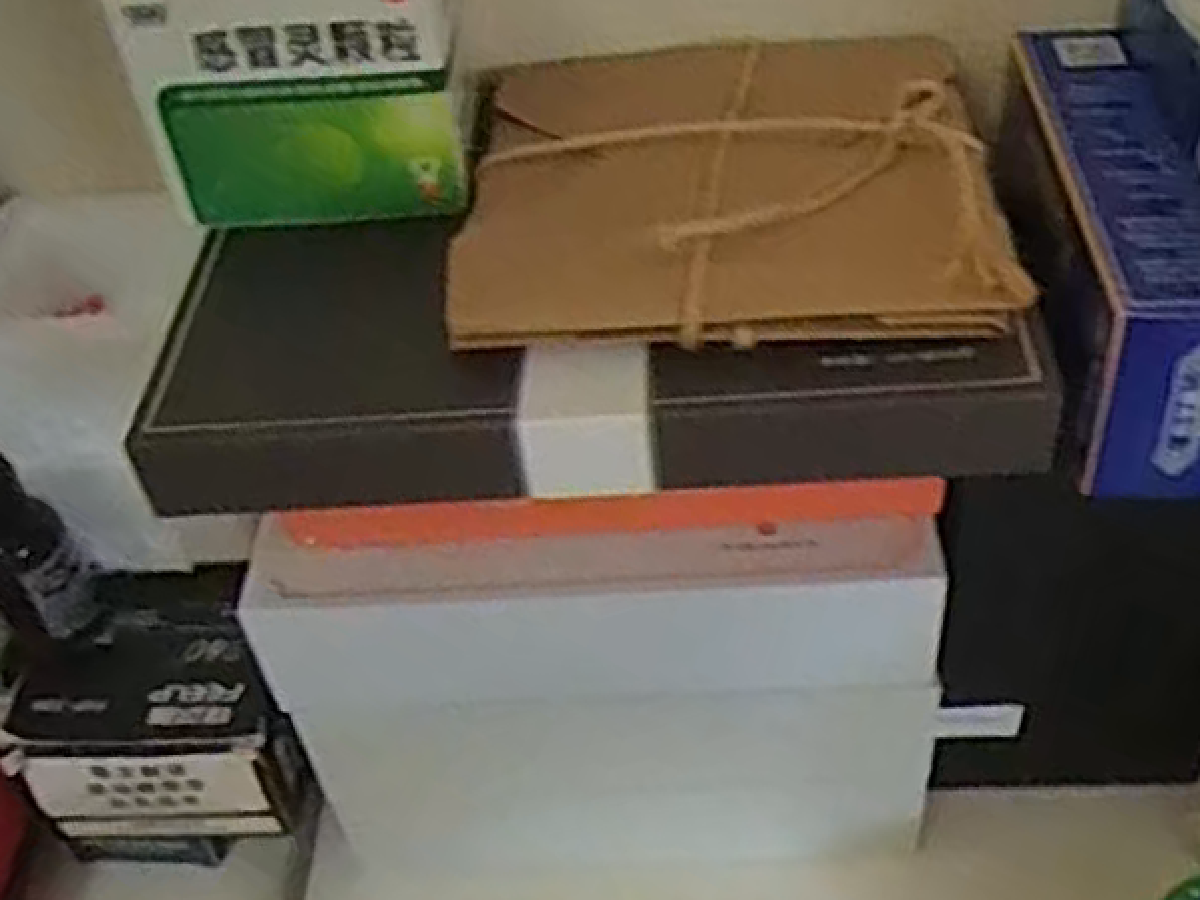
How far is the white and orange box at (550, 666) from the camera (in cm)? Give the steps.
Opposite edges: (239, 617), (945, 617)
Real span ≈ 22.7 cm
Span in the image = 945 - 239 = 706 px
Focal length ≈ 1310 px
Depth = focal length * real span / span in the image = 1310 * 22.7 / 706 = 42.1 cm
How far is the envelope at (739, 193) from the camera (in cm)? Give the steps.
Opposite edges: (444, 312), (1037, 289)
Real span ≈ 16.7 cm
Span in the image = sqrt((1037 - 444)^2 + (312 - 289)^2) = 593 px
Depth = focal length * real span / span in the image = 1310 * 16.7 / 593 = 36.9 cm
